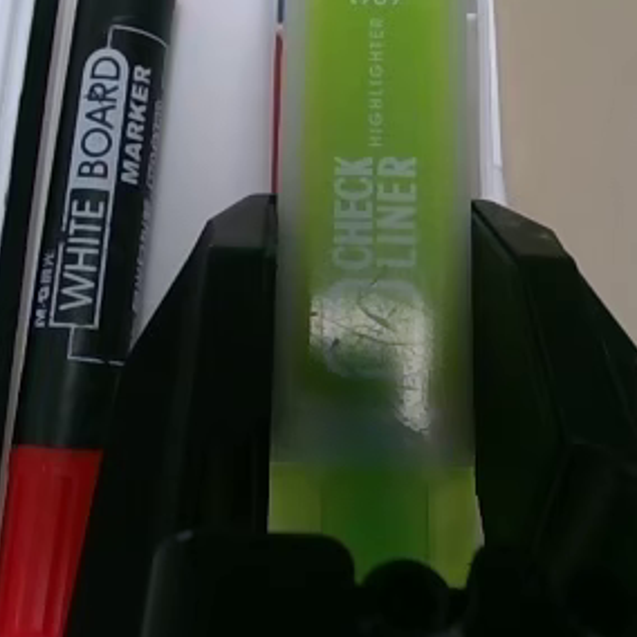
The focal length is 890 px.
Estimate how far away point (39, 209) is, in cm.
16.3
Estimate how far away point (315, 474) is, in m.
0.10
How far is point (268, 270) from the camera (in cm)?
9.7
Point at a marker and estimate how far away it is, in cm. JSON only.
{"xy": [113, 113], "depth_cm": 15.5}
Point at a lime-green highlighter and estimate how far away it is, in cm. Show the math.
Pixel: (373, 460)
Edge pixels: (281, 235), (467, 235)
Span in the image = 467 - 281 = 186 px
True span ≈ 2.2 cm
Depth = focal length × true span / span in the image = 890 × 2.2 / 186 = 10.5 cm
